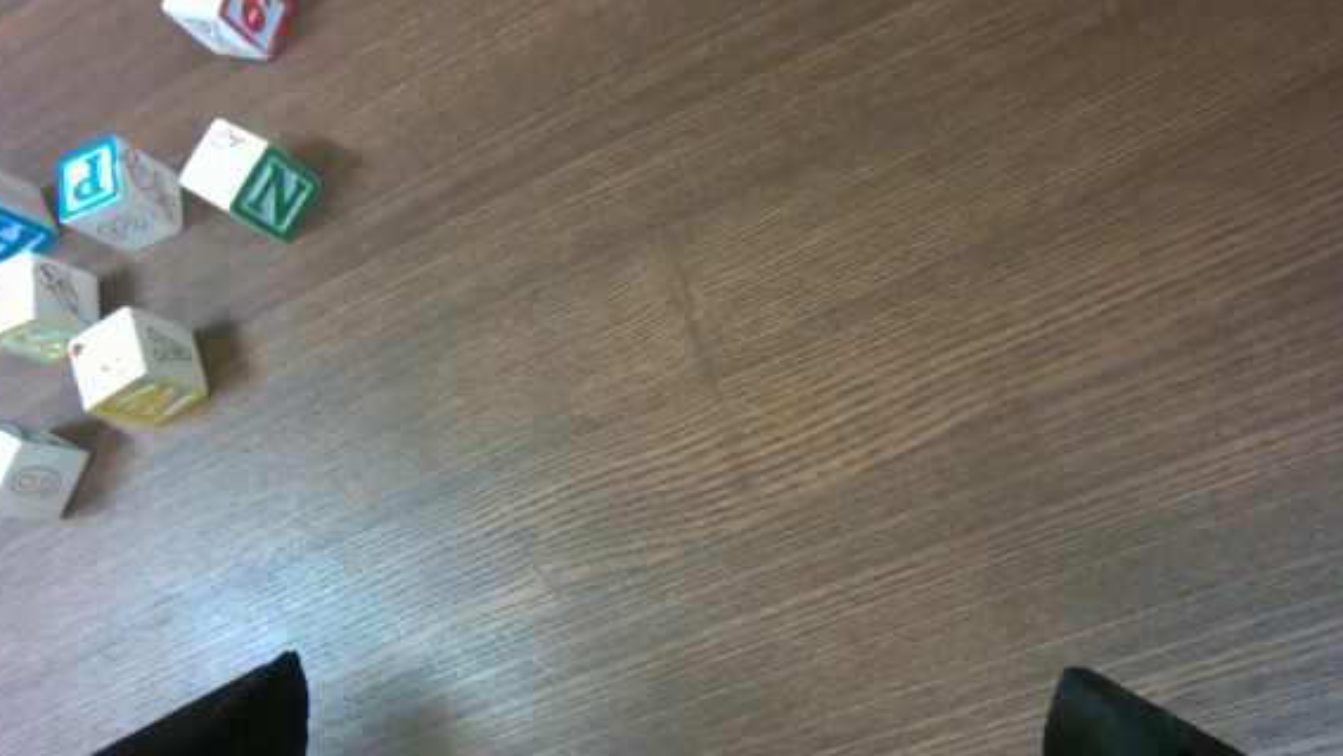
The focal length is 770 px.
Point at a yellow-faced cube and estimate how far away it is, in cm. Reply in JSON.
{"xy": [140, 375], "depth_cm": 27.6}
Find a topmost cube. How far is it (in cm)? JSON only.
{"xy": [249, 34], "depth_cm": 32.2}
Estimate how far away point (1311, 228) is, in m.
0.218
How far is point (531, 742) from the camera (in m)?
0.242
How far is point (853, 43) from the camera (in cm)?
26.6
